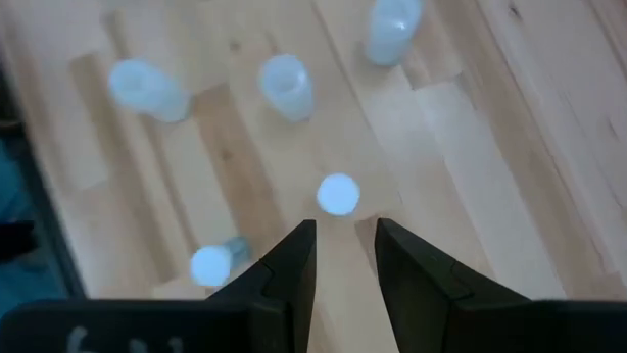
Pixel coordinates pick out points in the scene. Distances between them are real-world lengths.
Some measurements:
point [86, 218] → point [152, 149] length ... 84 mm.
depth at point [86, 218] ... 286 mm.
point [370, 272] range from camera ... 267 mm.
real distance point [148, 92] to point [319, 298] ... 201 mm.
